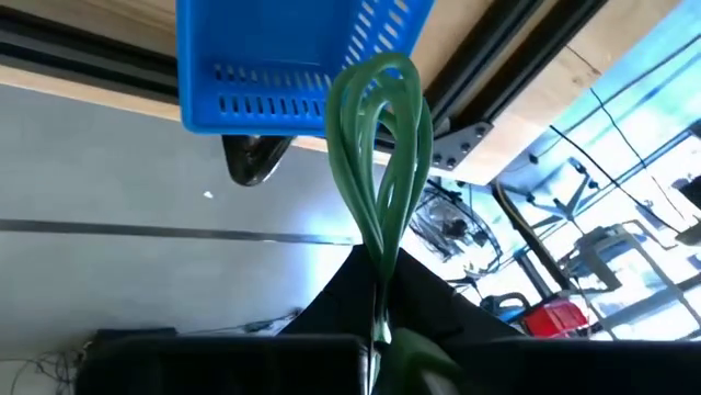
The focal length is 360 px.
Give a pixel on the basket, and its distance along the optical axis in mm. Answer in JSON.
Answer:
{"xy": [290, 57], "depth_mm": 229}

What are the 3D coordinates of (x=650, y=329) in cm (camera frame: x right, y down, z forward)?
(186.6, 80.8, 220.4)

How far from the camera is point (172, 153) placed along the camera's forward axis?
1.27m

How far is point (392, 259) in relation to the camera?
0.289ft

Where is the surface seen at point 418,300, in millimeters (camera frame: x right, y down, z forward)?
(13, 20, 70)

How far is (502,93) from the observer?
0.987 feet

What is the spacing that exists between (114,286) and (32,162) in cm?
87.3

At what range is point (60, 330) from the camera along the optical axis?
1.92 meters

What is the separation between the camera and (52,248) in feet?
4.71

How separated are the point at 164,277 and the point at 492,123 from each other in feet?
6.40

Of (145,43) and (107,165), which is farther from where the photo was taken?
(107,165)

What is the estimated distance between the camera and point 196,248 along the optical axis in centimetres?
175.2

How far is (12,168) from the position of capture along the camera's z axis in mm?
1121

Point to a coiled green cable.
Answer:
[381,154]

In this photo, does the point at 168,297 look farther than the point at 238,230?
Yes

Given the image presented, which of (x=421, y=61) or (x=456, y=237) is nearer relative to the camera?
(x=421, y=61)

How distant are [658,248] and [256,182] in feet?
9.42

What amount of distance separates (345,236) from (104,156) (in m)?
1.28

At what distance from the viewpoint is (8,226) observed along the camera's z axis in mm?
1281
